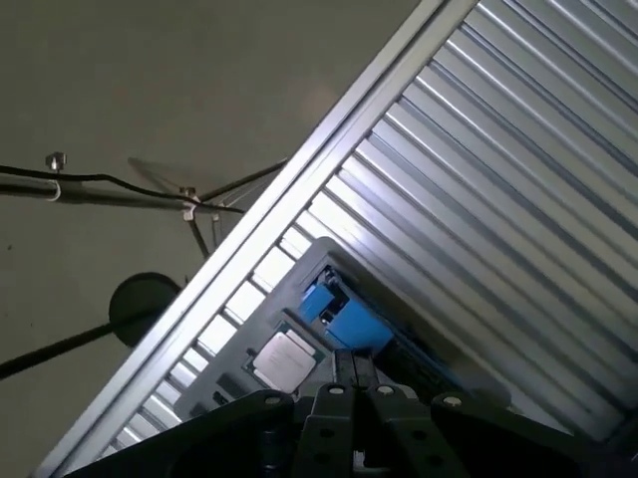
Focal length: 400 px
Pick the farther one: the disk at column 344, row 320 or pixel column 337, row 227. pixel column 337, row 227
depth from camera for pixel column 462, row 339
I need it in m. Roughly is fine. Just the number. 0.34
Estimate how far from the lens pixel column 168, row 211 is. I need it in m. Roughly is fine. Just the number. 1.17
